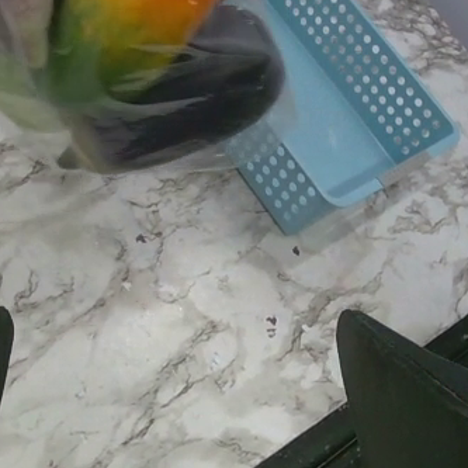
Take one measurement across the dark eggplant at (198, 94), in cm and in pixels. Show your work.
True size ≈ 12.2 cm
Opposite edges: (101, 172), (270, 37)
Apparent size = √((270 - 101)² + (172 - 37)²) = 216 px
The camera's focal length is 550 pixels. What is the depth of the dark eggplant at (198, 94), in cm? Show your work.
Distance from the camera = focal length × true size / apparent size = 550 × 12.2 / 216 = 31.1 cm
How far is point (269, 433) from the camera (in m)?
0.449
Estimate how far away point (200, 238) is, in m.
0.502
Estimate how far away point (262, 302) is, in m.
0.497
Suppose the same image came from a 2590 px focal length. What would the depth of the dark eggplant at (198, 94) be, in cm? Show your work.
Distance from the camera = focal length × true size / apparent size = 2590 × 12.2 / 216 = 146.3 cm
